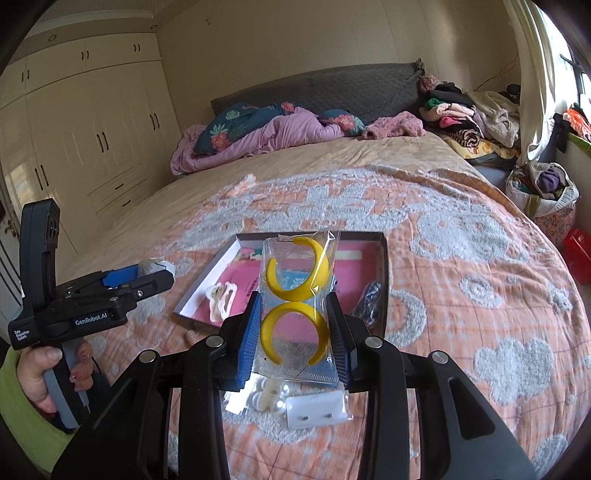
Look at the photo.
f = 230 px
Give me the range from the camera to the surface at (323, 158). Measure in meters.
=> Around 1.023 meters.
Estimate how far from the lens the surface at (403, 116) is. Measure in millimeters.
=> Depth: 1265 millimeters.
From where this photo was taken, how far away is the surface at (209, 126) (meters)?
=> Close to 1.418 meters.
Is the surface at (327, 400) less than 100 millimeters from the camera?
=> no
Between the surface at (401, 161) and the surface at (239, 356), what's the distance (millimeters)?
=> It's about 960 millimeters.
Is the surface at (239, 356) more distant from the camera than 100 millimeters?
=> no
